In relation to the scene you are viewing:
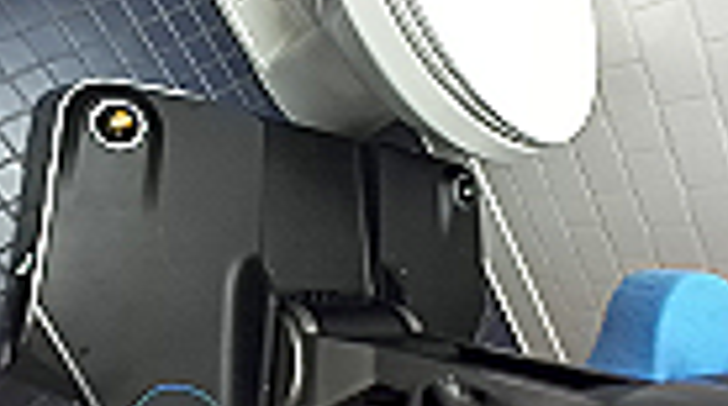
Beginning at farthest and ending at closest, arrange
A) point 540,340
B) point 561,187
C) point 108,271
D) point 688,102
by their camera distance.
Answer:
1. point 540,340
2. point 561,187
3. point 688,102
4. point 108,271

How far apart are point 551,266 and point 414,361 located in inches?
32.94

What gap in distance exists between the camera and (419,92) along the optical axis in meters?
0.59

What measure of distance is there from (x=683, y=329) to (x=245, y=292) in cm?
43.4

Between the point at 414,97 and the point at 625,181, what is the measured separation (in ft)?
1.69

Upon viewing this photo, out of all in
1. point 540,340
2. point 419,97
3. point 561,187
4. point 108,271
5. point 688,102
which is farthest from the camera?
point 540,340

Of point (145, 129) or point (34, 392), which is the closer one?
point (145, 129)

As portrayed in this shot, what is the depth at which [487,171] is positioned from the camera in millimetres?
1105

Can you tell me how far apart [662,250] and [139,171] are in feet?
2.98

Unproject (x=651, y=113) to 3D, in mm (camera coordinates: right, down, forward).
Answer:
(469, -146, 789)

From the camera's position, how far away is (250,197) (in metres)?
0.57

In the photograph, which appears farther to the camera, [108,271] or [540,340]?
[540,340]

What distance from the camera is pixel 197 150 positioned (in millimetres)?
545

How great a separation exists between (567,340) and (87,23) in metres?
1.25

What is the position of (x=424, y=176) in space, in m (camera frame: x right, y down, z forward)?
(0.097, -0.042, 0.765)

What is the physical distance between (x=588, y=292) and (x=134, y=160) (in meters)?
0.99

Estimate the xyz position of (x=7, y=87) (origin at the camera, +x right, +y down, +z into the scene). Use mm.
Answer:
(-517, -169, 667)

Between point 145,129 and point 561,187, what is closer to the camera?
point 145,129

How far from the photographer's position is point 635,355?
43.1 cm

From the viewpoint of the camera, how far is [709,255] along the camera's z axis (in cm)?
84.8

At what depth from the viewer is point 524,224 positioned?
3.661 feet

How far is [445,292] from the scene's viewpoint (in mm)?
750

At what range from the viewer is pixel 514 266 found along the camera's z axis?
1.20 metres
